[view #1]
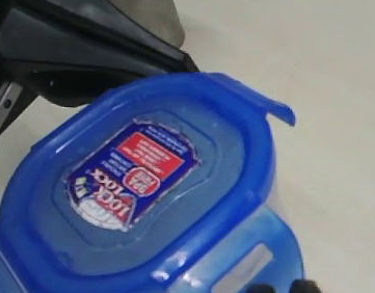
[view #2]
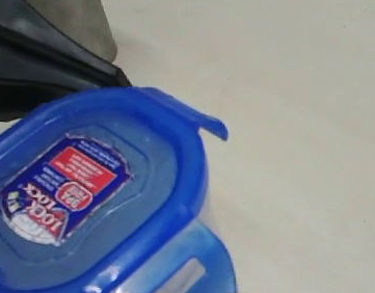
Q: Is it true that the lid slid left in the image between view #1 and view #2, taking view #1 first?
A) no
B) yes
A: B
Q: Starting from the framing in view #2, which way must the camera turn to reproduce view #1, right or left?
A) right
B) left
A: B
